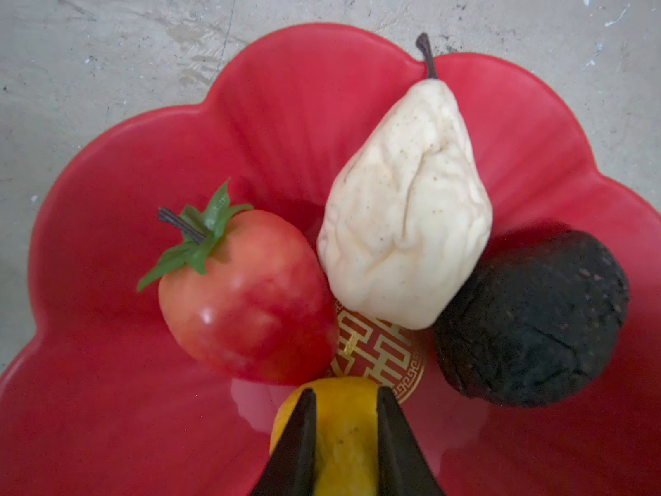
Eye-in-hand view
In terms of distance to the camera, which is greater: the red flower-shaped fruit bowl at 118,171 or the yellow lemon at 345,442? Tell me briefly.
That would be the red flower-shaped fruit bowl.
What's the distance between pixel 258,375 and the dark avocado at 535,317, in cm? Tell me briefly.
approx 10.1 cm
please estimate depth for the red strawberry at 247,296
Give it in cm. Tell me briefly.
The red strawberry at 247,296 sits about 9.3 cm away.
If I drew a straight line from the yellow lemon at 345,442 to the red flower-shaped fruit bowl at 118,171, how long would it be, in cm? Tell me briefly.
I get 11.6 cm.
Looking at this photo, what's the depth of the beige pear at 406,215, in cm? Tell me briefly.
That's 8.9 cm.
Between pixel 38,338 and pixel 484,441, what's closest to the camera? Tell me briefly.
Pixel 38,338, by the look of it.
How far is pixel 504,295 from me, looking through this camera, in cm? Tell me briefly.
That's 9.9 cm.
